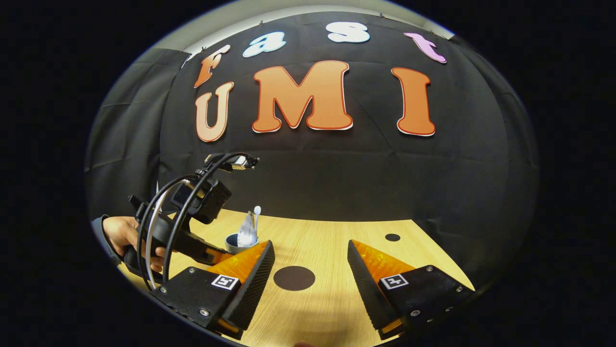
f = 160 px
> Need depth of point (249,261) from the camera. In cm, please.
Close to 10.1 centimeters.
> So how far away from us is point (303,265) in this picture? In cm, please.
It's about 34.1 centimeters away.
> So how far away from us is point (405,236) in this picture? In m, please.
Roughly 0.435 meters from the viewpoint.
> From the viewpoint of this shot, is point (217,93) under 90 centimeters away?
Yes
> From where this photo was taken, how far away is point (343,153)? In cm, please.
Estimated at 52.8 centimeters.
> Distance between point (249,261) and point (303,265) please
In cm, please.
Looks like 30.1 centimeters.
